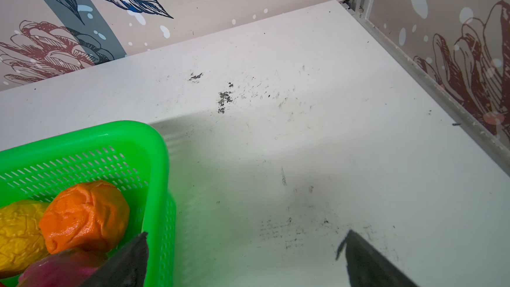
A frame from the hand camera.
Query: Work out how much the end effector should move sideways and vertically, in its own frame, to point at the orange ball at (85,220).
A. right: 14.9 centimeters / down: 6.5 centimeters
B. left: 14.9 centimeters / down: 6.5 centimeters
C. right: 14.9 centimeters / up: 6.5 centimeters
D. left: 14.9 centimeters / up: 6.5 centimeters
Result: B
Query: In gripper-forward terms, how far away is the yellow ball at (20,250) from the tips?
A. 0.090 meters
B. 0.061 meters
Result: B
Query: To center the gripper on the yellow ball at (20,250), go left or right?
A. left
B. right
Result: A
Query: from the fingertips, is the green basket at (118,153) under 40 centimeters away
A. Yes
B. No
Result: A
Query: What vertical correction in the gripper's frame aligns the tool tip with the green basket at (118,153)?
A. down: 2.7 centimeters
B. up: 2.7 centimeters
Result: A
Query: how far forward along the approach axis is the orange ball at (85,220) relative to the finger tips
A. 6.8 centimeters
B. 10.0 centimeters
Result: A
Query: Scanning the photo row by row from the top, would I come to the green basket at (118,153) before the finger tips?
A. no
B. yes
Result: B
